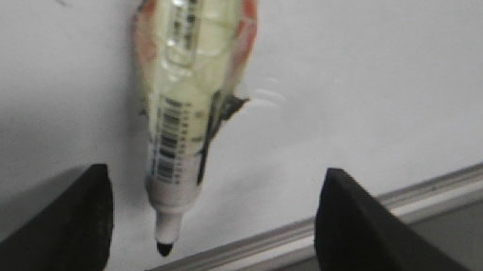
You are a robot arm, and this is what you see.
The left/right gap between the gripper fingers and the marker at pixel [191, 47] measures 0.5 cm left.
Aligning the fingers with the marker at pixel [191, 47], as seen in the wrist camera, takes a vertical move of 4.2 cm up.
